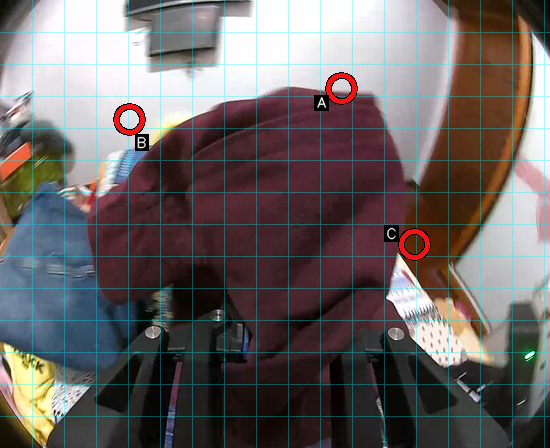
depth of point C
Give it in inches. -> 47.8 inches
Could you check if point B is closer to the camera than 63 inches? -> yes
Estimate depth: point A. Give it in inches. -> 44.8 inches
